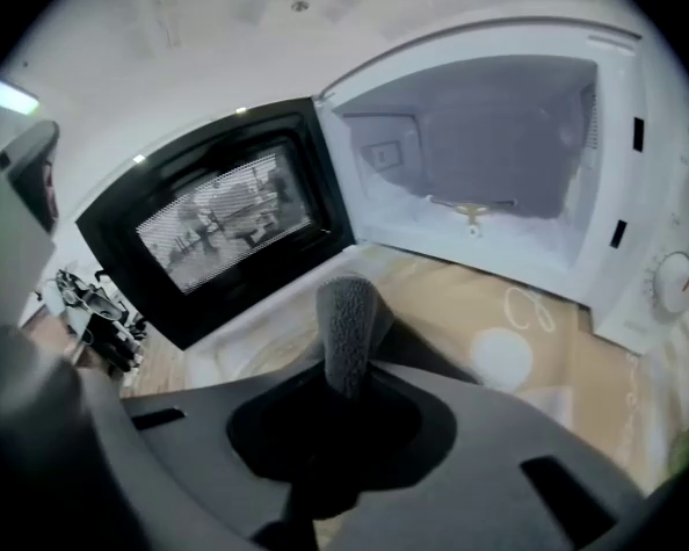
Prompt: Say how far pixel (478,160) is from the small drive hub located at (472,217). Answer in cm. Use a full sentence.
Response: Measured point to point, pixel (478,160) and the small drive hub located at (472,217) are 15.1 centimetres apart.

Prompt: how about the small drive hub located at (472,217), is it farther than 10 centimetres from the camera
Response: yes

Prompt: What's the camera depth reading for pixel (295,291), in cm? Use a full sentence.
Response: In this image, the depth of pixel (295,291) is roughly 26.3 centimetres.

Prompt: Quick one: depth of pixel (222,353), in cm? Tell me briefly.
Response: The depth of pixel (222,353) is 20.0 centimetres.

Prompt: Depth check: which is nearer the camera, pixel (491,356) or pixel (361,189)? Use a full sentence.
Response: In the depth comparison of pixel (491,356) and pixel (361,189), the closer one is pixel (491,356).

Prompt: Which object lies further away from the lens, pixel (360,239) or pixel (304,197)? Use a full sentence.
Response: Of pixel (360,239) and pixel (304,197), the one farther from the camera is pixel (360,239).

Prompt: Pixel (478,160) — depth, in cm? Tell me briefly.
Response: Pixel (478,160) lies at roughly 25.4 centimetres from the camera.

